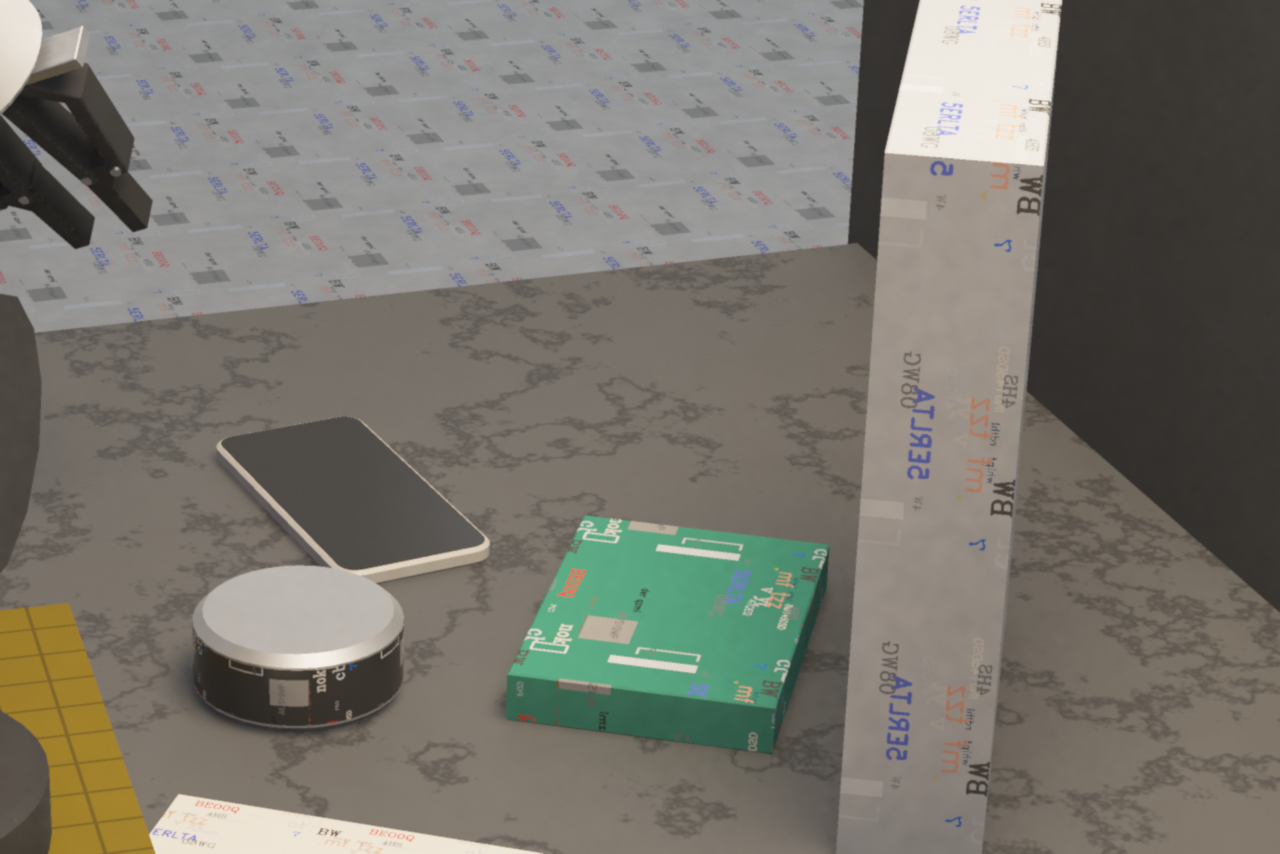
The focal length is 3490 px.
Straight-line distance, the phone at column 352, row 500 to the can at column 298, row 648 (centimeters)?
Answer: about 19 centimeters
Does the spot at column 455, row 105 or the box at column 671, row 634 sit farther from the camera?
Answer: the spot at column 455, row 105
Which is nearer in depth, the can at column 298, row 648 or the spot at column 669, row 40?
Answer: the can at column 298, row 648
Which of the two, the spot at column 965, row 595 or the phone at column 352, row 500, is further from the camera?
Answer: the phone at column 352, row 500
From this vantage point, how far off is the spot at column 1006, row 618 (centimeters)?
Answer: about 150 centimeters
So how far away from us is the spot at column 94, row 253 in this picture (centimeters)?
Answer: about 406 centimeters
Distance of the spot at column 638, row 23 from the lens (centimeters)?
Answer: about 492 centimeters
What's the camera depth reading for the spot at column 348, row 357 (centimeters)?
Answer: about 172 centimeters
